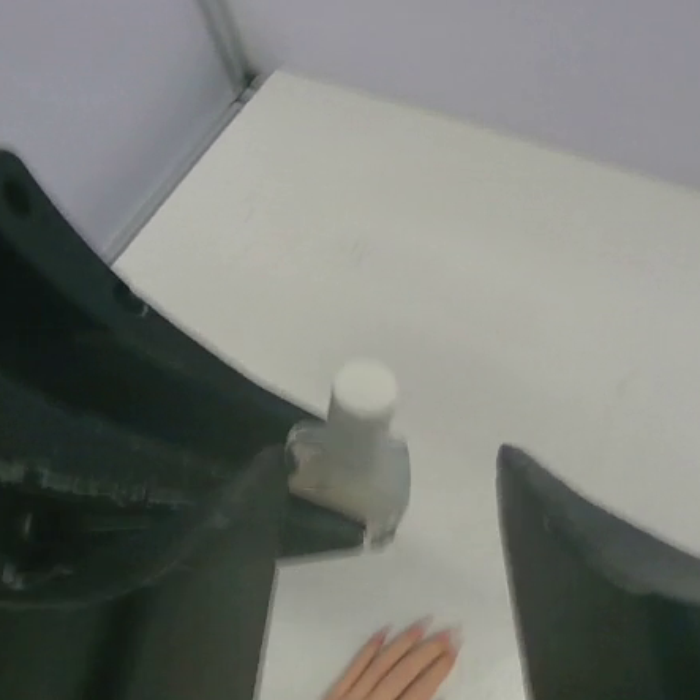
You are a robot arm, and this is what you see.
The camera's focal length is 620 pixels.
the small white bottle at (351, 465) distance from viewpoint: 0.15 metres.
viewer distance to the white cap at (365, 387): 0.14 metres.
